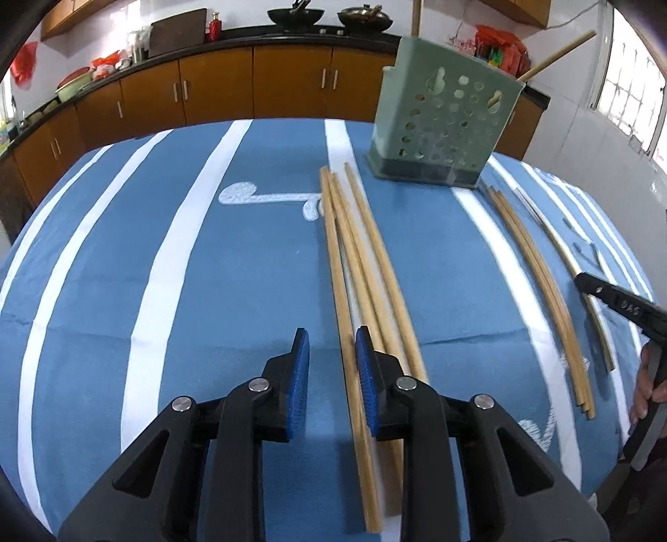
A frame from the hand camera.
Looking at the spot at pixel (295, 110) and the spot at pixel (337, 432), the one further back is the spot at pixel (295, 110).
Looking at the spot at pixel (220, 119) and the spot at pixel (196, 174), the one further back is the spot at pixel (220, 119).
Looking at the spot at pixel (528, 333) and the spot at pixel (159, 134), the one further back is the spot at pixel (159, 134).
